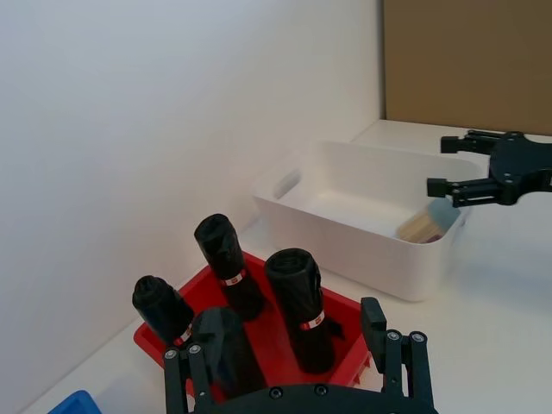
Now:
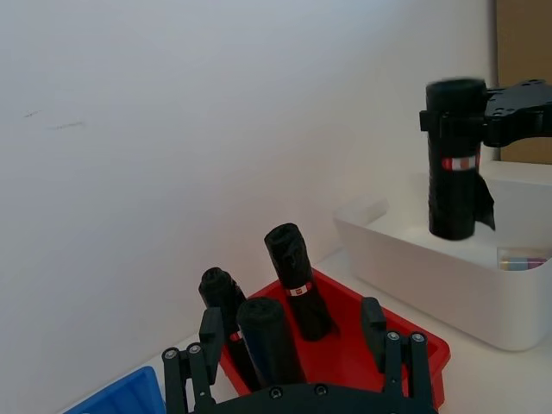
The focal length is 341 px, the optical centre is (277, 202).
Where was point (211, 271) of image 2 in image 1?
[144, 281]
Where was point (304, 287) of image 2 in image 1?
[239, 275]
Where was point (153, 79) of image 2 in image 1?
[24, 50]
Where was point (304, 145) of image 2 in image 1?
[216, 119]
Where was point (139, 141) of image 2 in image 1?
[16, 131]
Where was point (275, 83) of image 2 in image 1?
[179, 51]
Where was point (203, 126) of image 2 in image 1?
[100, 107]
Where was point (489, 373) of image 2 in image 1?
[401, 323]
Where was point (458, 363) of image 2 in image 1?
hidden
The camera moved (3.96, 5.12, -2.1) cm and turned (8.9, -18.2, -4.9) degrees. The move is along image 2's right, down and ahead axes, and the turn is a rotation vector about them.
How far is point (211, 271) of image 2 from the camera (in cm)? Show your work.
Same point in image 1: (144, 281)
Lens distortion: small
With the camera's turn undone = (144, 281) rotated by (-8.9, 18.2, 4.9) degrees = (247, 325)
Shift in y = 325 − 271 = 54 px
Pixels from centre = 325 − 202 = 123 px
Depth = (focal length × move down − pixels from centre × move ahead) / shift = (341 × 5.12 − 123 × (-2.1)) / 54 = (1745.92 − (-258.3)) / 54 = 2004.22 / 54 = 37.1 cm
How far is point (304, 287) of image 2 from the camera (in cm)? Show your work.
Same point in image 1: (239, 275)
Lens distortion: small
With the camera's turn undone = (239, 275) rotated by (-8.9, 18.2, 4.9) degrees = (340, 335)
Shift in y = 335 − 287 = 48 px
Pixels from centre = 335 − 202 = 133 px
Depth = (focal length × move down − pixels from centre × move ahead) / shift = (341 × 5.12 − 133 × (-2.1)) / 48 = (1745.92 − (-279.3)) / 48 = 2025.22 / 48 = 42.2 cm
